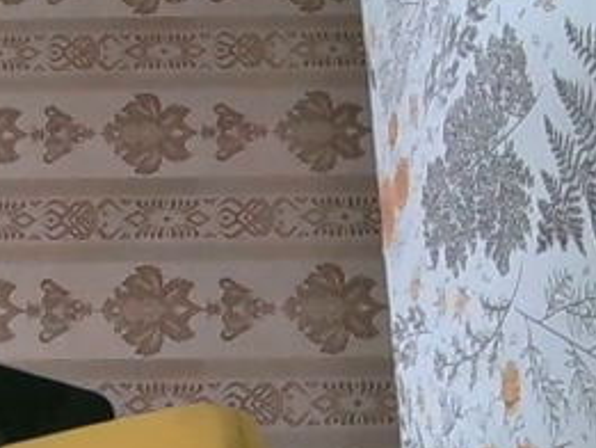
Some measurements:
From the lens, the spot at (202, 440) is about 4.5 in away.
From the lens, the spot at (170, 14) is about 28.9 in away.
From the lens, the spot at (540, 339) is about 14.8 in away.
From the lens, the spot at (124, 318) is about 25.8 in away.
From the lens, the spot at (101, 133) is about 27.4 in away.
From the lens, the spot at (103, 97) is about 27.7 in away.
